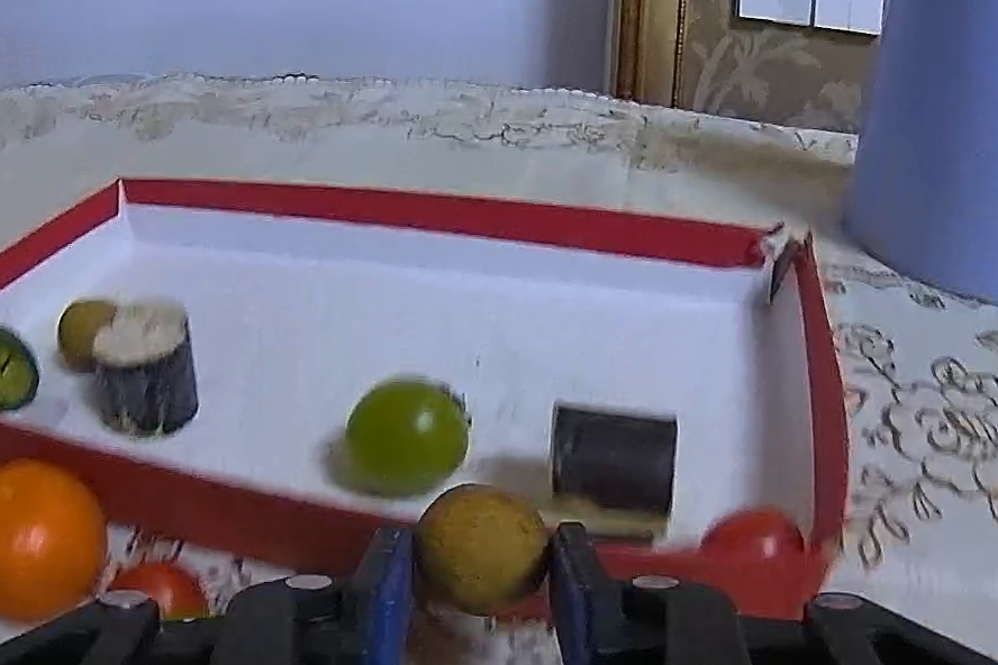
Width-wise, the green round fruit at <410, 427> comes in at 3.5 centimetres.
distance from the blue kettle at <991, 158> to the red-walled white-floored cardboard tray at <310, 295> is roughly 31.7 centimetres
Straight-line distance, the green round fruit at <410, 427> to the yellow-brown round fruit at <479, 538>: 10.6 centimetres.
